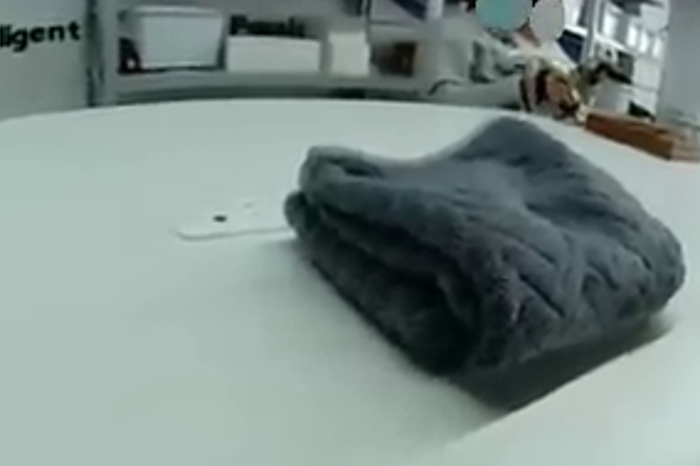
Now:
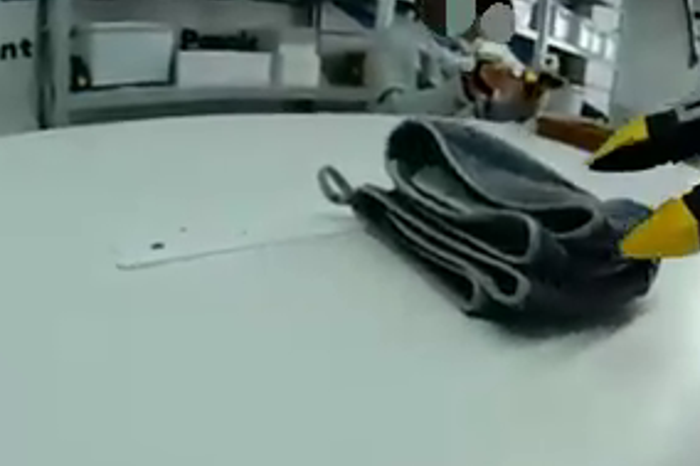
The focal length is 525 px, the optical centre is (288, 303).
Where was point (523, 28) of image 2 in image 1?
[573, 24]
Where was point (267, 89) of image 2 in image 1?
[317, 77]
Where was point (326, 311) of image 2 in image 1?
hidden
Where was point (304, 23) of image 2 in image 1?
[354, 12]
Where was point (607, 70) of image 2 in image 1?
[654, 69]
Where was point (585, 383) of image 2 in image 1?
[614, 386]
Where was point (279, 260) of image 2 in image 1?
hidden
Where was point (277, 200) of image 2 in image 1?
hidden
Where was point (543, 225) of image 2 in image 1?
moved
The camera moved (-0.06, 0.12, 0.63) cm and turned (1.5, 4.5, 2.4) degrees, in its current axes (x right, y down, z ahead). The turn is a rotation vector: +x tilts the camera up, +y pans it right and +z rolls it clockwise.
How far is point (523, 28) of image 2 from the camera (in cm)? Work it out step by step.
Same point in image 1: (573, 24)
Lens distortion: too large to triangulate
Estimated depth ≈ 297.8 cm
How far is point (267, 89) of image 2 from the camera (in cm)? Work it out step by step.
Same point in image 1: (317, 77)
Lens distortion: too large to triangulate
Estimated depth ≈ 225.3 cm
